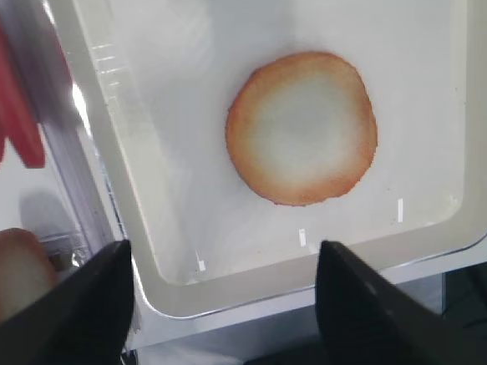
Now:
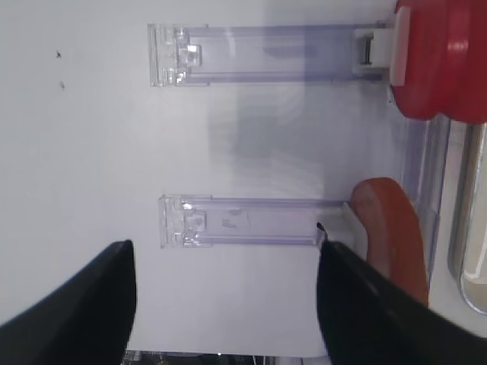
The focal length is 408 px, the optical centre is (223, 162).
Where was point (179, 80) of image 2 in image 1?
out of view
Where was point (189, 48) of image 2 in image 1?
out of view
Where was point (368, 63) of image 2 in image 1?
out of view
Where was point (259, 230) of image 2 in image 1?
out of view
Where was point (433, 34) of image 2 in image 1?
out of view
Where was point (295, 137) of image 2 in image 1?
out of view
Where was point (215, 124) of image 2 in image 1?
out of view
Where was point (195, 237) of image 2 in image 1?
out of view
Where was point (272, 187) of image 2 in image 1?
out of view
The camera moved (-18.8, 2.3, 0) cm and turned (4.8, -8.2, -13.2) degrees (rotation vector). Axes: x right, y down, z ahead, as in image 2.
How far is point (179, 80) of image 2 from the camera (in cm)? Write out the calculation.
Match in image 1: out of view, so can't triangulate
Depth ≈ 27.0 cm
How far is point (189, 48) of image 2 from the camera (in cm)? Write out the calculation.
Match in image 1: out of view, so can't triangulate
Depth ≈ 26.4 cm
